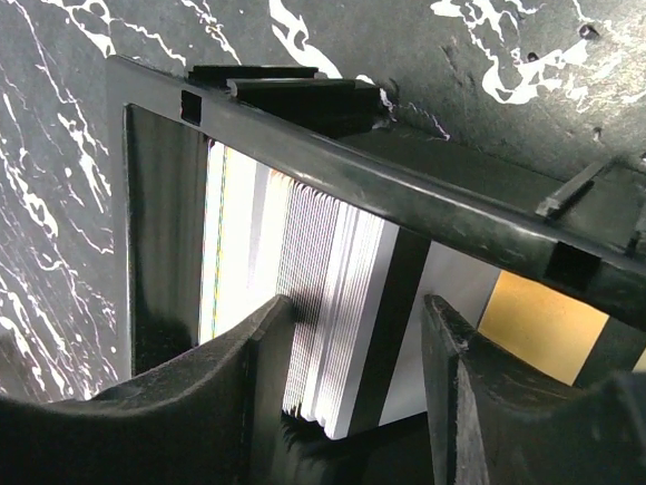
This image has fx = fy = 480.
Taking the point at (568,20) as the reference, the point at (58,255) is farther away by 24.4 centimeters.
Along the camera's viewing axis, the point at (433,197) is 8.6 centimeters out.
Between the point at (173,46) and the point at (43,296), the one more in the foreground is the point at (173,46).
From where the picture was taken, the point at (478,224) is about 8.2 centimeters away.
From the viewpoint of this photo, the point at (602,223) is 8.4 centimeters away.
